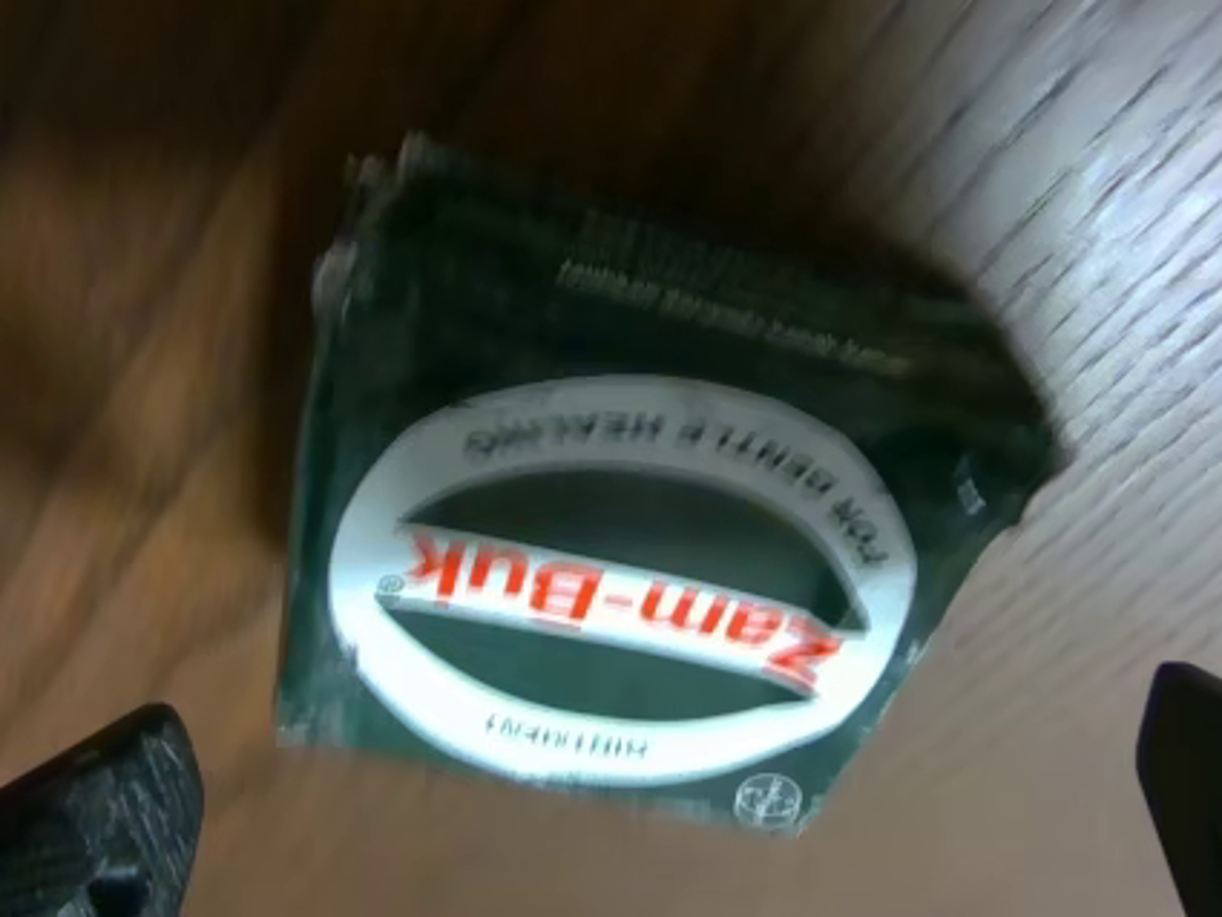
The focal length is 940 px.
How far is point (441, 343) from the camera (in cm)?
7.5
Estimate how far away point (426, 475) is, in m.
0.082
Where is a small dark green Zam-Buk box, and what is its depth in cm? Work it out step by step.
Location: (671, 461)
Endpoints: (303, 433), (976, 556)
Span in pixels = sqrt((976 - 303)^2 + (556 - 433)^2) = 684 px
Actual span: about 6.2 cm
Distance = focal length * actual span / span in pixels = 940 * 6.2 / 684 = 8.5 cm
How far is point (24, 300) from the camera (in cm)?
10.1
